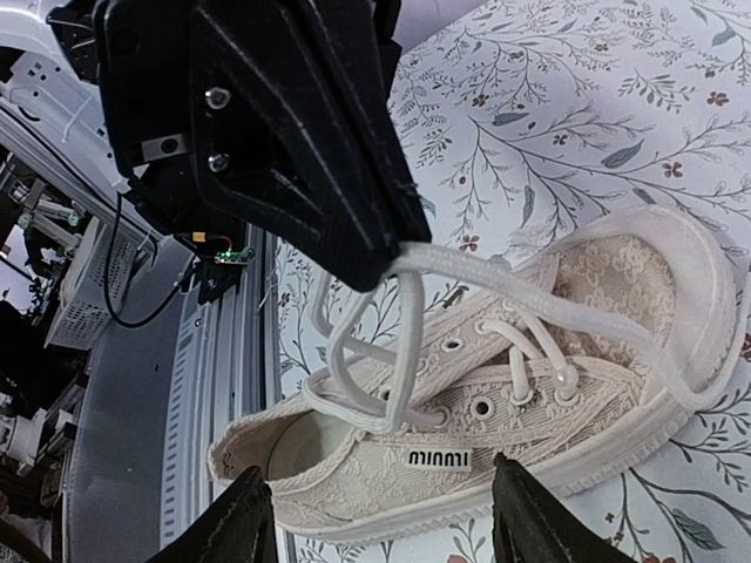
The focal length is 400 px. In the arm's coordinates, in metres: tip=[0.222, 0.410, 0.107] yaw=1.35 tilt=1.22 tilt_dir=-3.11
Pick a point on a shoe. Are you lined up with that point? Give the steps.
Shoe: at (552, 392)
Going straight down, the gripper lands at: (467, 501)
Offset right in the image: about 0.039 m
Offset up in the image: about 0.031 m
Image right, in the arm's axes = (cos(yaw), sin(yaw)) = (cos(1.35), sin(1.35)) = (0.219, 0.976)
Image up, in the arm's axes = (-sin(yaw), cos(yaw)) = (-0.976, 0.219)
Move = offset right * image right + offset up * image up = 0.039 * (0.219, 0.976) + 0.031 * (-0.976, 0.219) = (-0.022, 0.045) m
Goal = tip + move = (0.222, 0.410) + (-0.022, 0.045) = (0.200, 0.455) m
Distance to move = sqrt((-0.022)^2 + 0.045^2) = 0.050 m
Lined up (within 0.02 m)? 0.050 >= 0.02, so no
